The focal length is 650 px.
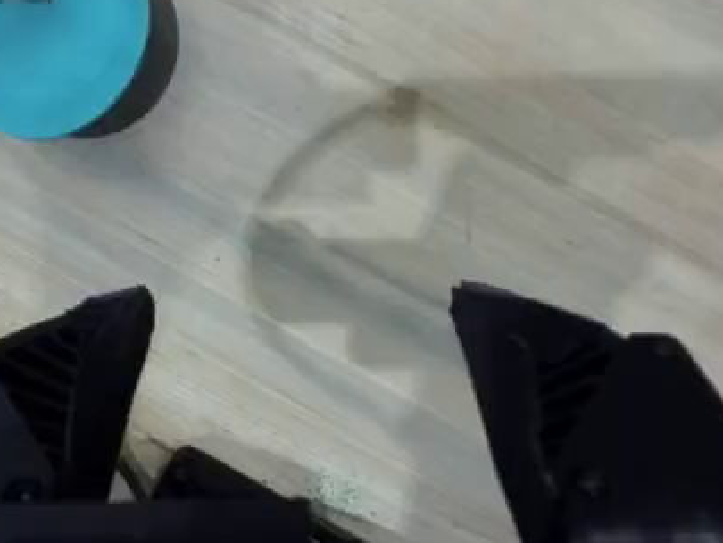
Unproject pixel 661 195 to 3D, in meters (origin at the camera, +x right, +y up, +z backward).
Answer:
(0.153, 0.039, -0.352)

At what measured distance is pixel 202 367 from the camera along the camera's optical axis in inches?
15.33

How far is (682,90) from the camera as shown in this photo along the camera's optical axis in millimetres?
338

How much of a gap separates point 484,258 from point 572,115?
3.36 inches

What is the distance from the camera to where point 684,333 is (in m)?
0.371

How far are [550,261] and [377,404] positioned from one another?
12.8cm

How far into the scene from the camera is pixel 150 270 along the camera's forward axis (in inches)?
14.75

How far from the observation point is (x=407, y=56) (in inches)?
13.31

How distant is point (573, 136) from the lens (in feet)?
1.135

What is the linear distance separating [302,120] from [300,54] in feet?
0.112

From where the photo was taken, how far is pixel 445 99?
0.343 metres

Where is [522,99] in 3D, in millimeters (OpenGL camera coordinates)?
(81, 88, -342)

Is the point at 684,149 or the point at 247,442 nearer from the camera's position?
the point at 684,149

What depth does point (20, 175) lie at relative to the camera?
0.363 metres

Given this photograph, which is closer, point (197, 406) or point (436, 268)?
point (436, 268)

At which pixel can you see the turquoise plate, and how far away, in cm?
[52,47], 31.7 cm

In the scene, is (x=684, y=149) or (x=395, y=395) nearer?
(x=684, y=149)

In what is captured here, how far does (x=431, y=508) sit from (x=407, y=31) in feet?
0.909
